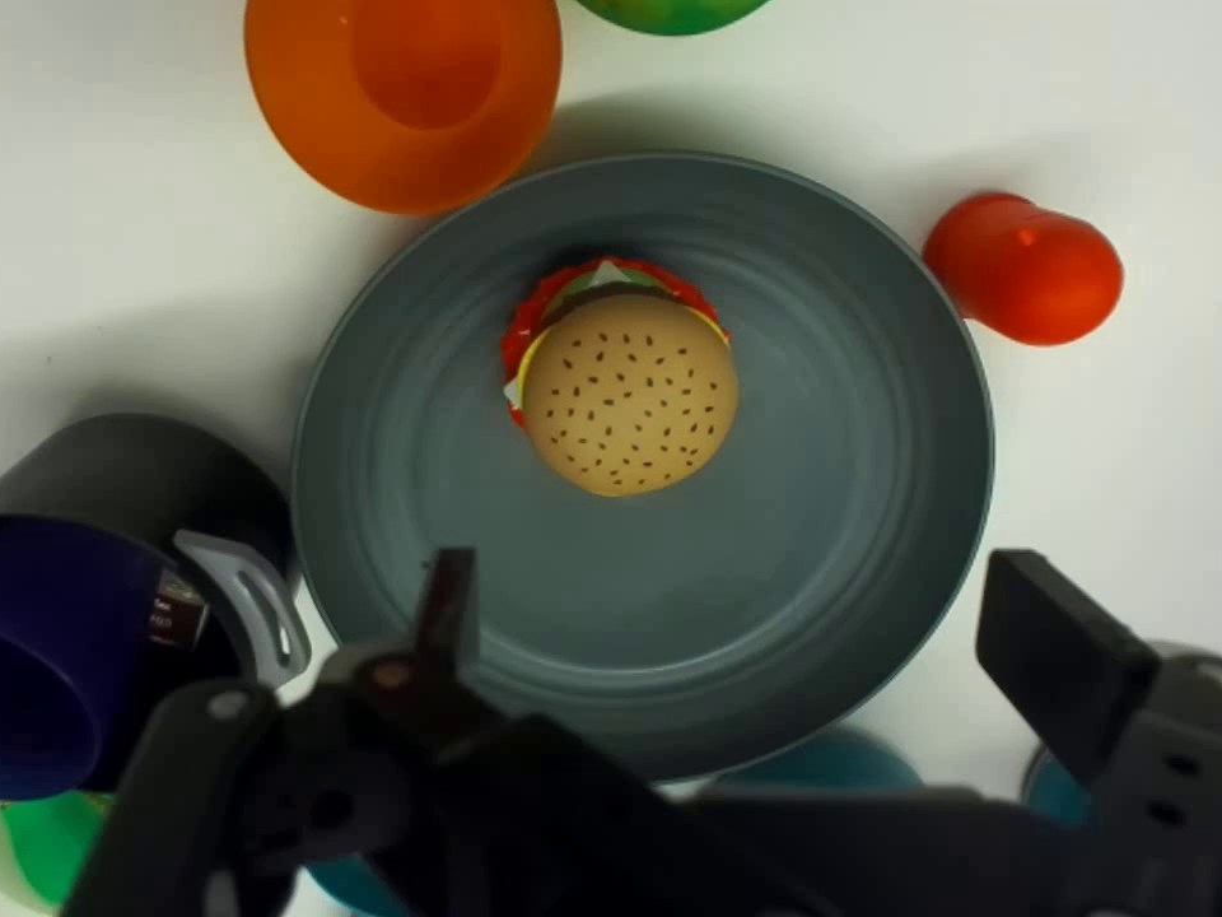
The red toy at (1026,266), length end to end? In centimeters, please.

It comes to about 6.7 centimetres.

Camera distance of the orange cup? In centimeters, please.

The depth is 30.7 centimetres.

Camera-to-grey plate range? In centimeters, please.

The grey plate sits about 38.0 centimetres away.

